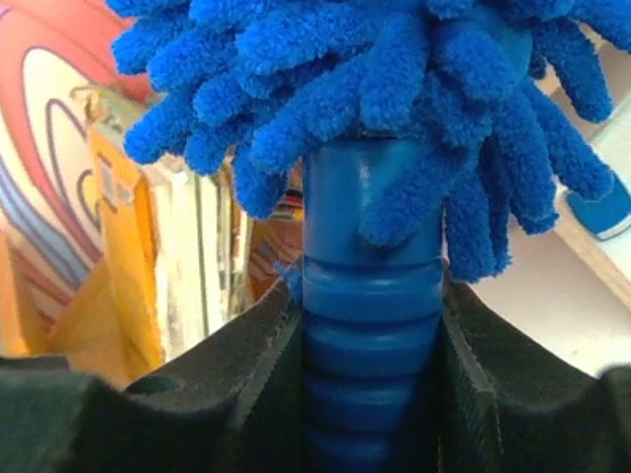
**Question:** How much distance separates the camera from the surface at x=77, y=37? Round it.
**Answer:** Approximately 53 centimetres.

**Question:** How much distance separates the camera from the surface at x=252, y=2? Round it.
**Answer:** Approximately 9 centimetres.

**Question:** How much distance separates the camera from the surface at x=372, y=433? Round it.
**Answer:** Approximately 10 centimetres.

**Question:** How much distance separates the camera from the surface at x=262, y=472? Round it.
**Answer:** Approximately 7 centimetres.

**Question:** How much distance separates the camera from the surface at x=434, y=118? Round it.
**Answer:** Approximately 9 centimetres.

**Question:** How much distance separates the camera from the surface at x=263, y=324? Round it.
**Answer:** Approximately 10 centimetres.

